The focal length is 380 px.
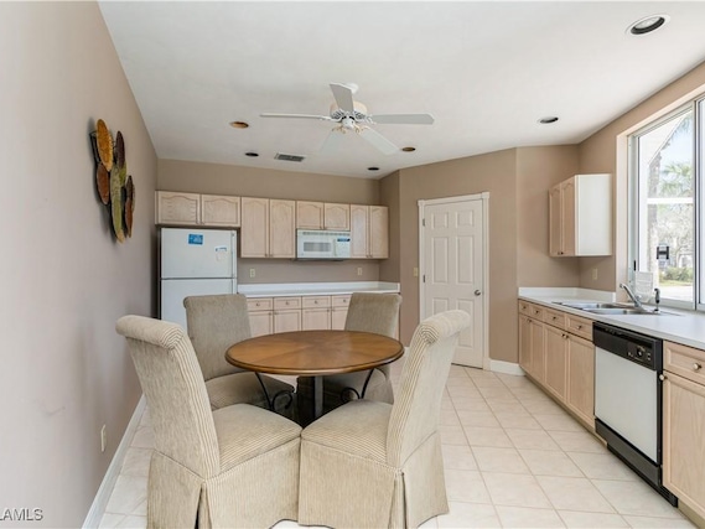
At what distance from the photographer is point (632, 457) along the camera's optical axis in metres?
2.15

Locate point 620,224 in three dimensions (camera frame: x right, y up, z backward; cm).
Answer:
(237, 35, -336)

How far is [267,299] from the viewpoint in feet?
14.8

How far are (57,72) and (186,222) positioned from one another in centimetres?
311

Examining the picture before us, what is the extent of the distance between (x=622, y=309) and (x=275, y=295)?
3.44 meters

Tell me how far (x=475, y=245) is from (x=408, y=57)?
8.38 ft

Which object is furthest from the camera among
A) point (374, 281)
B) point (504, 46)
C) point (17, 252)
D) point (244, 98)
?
point (374, 281)

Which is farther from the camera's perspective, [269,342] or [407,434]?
[269,342]

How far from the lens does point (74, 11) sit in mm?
1577

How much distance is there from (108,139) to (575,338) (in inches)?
129

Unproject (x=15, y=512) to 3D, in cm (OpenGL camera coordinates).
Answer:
(-95, -70, -108)

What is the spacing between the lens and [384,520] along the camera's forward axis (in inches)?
61.7

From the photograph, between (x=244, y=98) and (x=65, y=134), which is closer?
(x=65, y=134)

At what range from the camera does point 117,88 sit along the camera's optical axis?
231 centimetres

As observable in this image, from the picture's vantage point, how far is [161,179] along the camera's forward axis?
4.59m

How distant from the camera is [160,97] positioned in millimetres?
2870

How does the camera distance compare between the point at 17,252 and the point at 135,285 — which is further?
the point at 135,285

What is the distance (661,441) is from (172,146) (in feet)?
15.3

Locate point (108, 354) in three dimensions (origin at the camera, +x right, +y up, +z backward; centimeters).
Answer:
(-134, -50, -210)

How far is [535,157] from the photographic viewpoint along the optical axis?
4.05m

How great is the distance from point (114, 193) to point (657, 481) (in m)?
3.25

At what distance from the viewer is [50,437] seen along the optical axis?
131 cm

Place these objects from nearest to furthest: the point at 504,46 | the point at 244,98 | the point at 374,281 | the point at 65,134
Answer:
the point at 65,134 → the point at 504,46 → the point at 244,98 → the point at 374,281
